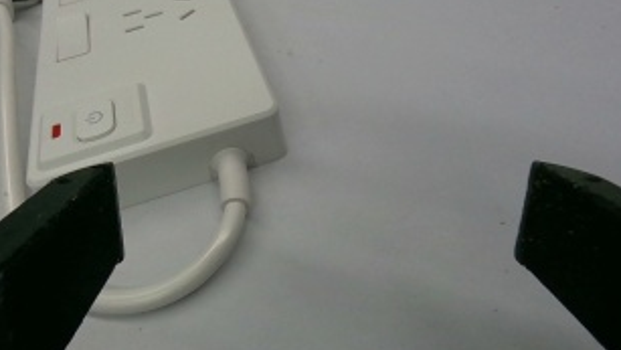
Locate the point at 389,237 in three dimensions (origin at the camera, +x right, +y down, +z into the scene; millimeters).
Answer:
(24, 19, 141)

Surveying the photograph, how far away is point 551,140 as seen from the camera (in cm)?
16.0

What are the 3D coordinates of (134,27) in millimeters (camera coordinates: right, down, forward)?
(-74, -62, 176)

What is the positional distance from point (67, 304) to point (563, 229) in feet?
0.297

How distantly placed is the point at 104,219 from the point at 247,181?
2.58 inches

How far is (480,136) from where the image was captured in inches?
6.42

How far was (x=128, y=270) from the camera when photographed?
0.140 meters

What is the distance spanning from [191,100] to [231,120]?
0.019 metres

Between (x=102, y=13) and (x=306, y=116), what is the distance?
0.338 ft

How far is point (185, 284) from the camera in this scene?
5.15 inches

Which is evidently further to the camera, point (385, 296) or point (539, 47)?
point (539, 47)

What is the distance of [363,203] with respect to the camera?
0.150 metres

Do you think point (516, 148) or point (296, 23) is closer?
point (516, 148)

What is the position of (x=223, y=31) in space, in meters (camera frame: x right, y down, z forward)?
(-0.035, -0.057, 0.170)

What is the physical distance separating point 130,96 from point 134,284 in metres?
0.064

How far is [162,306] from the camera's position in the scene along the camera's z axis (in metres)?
0.130

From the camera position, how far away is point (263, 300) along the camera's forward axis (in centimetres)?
13.2

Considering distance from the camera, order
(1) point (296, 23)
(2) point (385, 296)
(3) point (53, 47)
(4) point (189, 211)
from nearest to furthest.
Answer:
(2) point (385, 296), (4) point (189, 211), (3) point (53, 47), (1) point (296, 23)

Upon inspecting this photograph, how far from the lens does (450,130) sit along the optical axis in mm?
166

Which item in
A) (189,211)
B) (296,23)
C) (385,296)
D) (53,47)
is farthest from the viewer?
(296,23)

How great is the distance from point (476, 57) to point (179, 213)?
13.7 centimetres

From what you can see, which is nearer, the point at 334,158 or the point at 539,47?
the point at 334,158

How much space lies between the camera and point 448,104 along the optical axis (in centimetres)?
17.4
